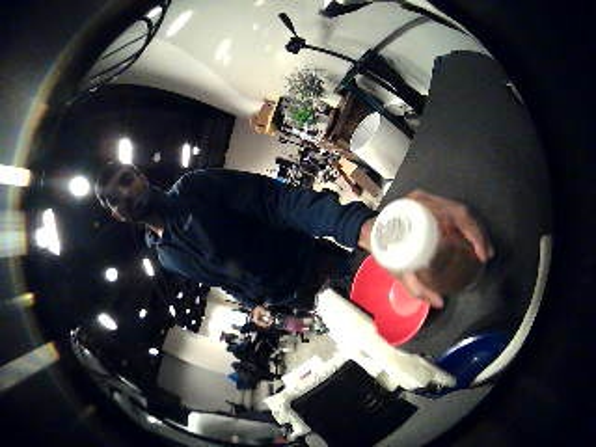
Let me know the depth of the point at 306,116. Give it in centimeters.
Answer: 76.8
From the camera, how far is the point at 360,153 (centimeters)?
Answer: 71.4
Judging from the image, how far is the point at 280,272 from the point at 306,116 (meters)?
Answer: 0.891
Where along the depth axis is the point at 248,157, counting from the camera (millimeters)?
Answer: 4679
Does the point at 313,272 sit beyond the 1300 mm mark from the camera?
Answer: No.
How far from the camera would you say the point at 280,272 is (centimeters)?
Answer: 47.4
